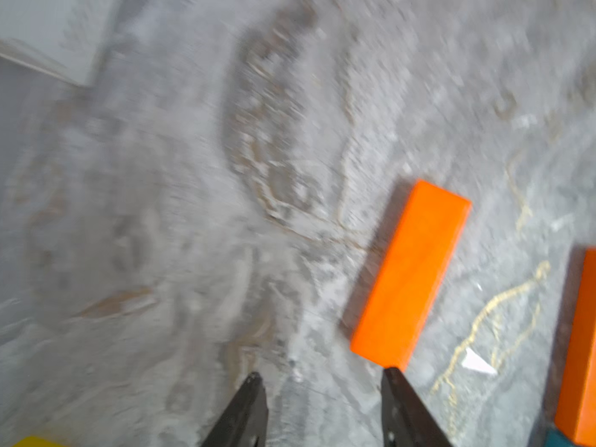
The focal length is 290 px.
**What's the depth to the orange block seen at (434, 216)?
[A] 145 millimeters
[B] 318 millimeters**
A

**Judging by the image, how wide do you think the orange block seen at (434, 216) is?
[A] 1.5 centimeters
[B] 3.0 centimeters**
B

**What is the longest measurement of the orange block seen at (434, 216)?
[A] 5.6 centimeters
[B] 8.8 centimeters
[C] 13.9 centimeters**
B

